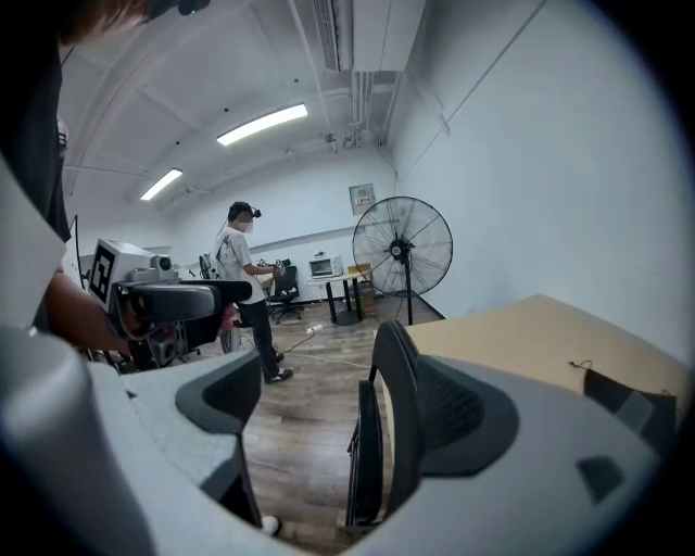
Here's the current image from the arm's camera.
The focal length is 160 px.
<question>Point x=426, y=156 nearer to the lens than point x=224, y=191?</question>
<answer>yes</answer>
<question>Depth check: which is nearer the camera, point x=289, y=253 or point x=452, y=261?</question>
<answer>point x=452, y=261</answer>
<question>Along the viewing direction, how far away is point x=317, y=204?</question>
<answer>3.13 m</answer>
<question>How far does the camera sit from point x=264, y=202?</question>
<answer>3.17 m</answer>
